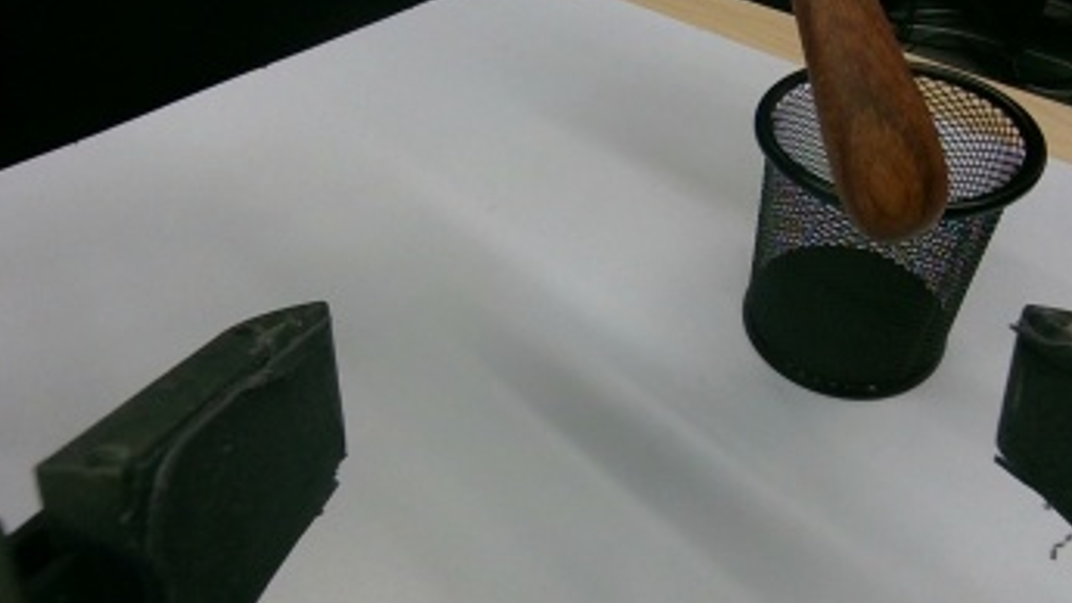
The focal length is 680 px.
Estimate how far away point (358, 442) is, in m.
0.26
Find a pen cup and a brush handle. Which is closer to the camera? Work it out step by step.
Pen cup: pixel (852, 299), depth ~ 23.1 cm
Brush handle: pixel (877, 122), depth ~ 15.9 cm
Comparison: 15.9 < 23.1
Closer to the camera: brush handle
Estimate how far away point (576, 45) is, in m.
0.48
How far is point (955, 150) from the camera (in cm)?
24.0
